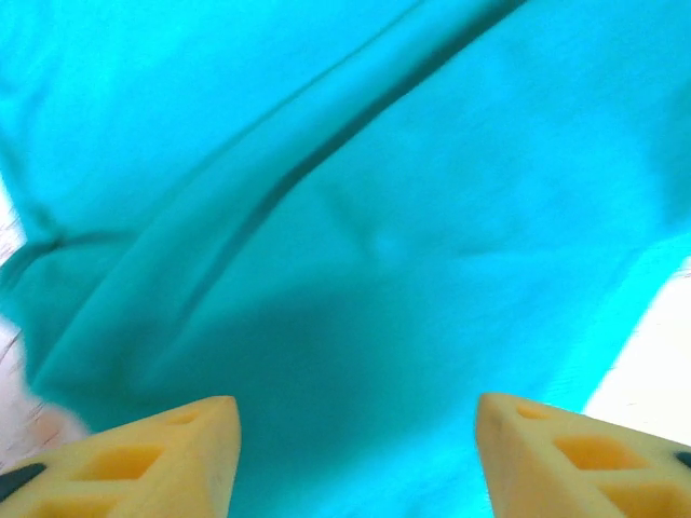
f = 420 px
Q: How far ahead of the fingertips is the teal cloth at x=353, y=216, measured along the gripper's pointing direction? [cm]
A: 9.5
